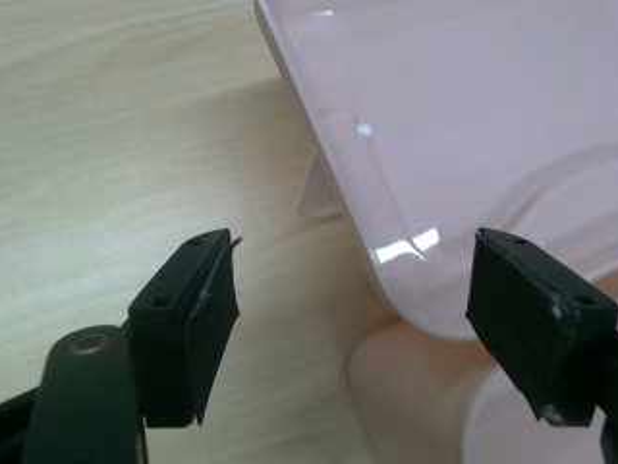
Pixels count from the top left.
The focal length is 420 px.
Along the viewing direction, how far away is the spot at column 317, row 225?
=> I'd estimate 9.6 inches.
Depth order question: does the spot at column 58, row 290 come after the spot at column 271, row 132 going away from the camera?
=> No.
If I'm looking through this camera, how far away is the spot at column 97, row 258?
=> It's 8.5 inches away.
